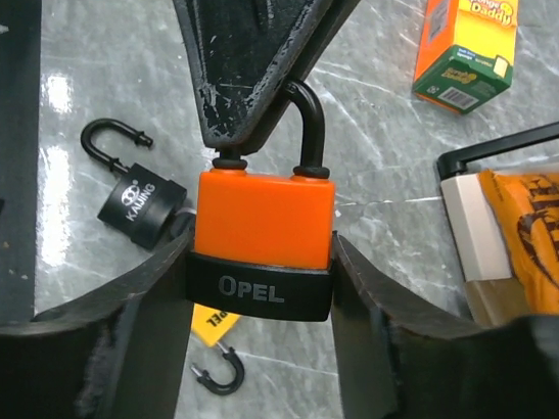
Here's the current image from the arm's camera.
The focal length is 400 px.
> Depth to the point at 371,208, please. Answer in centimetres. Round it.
39
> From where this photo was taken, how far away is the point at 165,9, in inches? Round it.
15
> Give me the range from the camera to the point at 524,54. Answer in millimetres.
499
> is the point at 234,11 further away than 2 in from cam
yes
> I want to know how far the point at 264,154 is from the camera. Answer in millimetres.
374
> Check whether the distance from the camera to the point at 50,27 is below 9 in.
no
